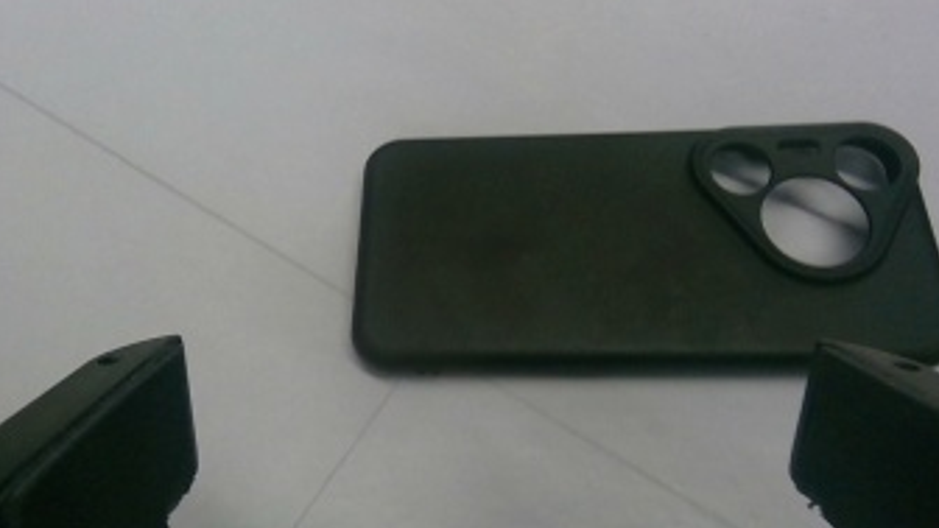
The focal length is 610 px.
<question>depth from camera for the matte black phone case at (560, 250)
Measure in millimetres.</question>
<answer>I'd estimate 177 mm.</answer>
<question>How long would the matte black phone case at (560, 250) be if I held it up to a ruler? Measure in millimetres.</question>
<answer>Around 163 mm, longest side.</answer>
